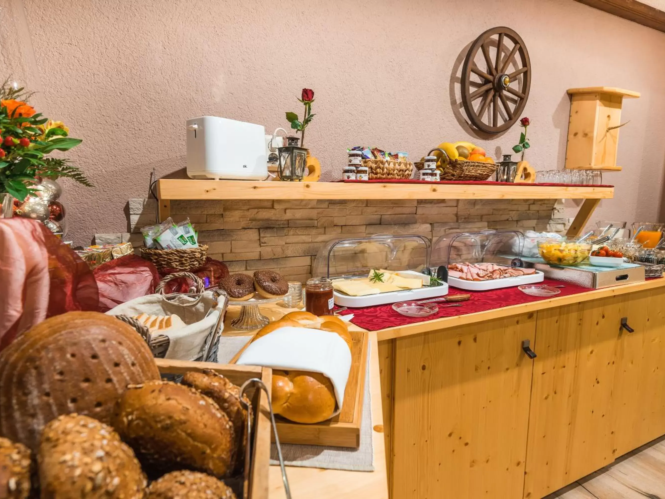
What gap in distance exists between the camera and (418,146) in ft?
6.90

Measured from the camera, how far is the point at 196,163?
1.33 meters

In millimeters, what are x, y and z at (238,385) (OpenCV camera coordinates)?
(-134, 195, 585)

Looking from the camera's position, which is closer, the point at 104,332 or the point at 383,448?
the point at 104,332

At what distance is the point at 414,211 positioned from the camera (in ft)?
6.89

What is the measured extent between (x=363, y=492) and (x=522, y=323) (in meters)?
1.23

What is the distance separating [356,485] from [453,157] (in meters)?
1.60

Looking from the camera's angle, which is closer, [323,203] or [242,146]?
[242,146]

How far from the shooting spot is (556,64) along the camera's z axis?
8.10 ft

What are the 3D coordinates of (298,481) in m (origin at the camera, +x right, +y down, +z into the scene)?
(-0.05, 0.36, 0.63)

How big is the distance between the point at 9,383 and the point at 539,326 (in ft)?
5.66

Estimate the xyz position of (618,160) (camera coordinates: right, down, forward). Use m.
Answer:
(2.05, -0.63, 2.83)

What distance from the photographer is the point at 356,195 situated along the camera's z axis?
1566 millimetres

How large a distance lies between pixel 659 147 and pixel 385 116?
2457mm

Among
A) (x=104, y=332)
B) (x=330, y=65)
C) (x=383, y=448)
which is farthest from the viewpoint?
(x=330, y=65)

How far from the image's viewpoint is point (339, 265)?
1.87m

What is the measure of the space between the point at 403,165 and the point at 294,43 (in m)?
0.71

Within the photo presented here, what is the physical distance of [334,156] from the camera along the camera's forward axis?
6.23 ft

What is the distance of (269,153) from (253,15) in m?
0.63

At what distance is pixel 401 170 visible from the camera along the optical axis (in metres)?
1.73

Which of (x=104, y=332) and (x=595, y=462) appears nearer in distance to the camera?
(x=104, y=332)

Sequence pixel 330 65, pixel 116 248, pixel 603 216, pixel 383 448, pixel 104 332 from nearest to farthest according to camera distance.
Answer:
pixel 104 332 → pixel 383 448 → pixel 116 248 → pixel 330 65 → pixel 603 216

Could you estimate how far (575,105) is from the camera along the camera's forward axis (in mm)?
2535
